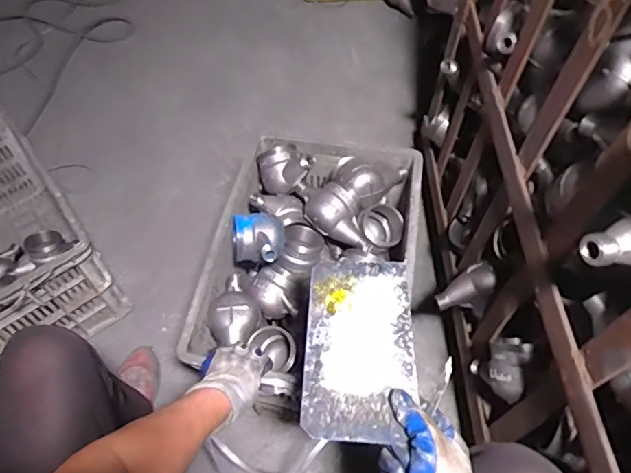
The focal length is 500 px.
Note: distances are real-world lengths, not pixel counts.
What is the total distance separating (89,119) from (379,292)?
3.486 ft

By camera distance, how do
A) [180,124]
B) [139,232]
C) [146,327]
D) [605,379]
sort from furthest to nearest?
[180,124], [139,232], [146,327], [605,379]

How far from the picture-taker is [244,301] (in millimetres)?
779

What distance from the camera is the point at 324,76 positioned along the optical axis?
4.743 feet

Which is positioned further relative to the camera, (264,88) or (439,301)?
(264,88)

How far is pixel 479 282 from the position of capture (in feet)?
2.560

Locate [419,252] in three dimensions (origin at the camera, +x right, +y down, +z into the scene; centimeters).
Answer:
(22.6, 3.5, 111.6)

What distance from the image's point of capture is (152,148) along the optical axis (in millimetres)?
1306

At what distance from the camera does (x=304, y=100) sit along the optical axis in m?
1.395

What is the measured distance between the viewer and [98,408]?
0.563 metres

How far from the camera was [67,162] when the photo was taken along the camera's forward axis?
1.247 metres

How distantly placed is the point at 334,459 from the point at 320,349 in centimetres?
40.5

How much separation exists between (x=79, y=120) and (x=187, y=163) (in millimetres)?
354

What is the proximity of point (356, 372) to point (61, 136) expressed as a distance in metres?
1.109

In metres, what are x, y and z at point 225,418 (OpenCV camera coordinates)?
(-0.106, 0.214, 0.576)

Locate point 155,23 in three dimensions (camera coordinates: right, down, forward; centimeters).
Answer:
(-50.8, -67.6, 154.5)

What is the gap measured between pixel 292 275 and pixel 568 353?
17.67 inches

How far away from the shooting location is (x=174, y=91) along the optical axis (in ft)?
4.581

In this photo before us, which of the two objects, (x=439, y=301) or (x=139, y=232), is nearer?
(x=439, y=301)

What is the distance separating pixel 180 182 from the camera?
1.210 meters

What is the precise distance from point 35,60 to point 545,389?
62.99 inches

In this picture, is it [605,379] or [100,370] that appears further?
[100,370]

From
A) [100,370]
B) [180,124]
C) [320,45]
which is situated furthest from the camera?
[320,45]
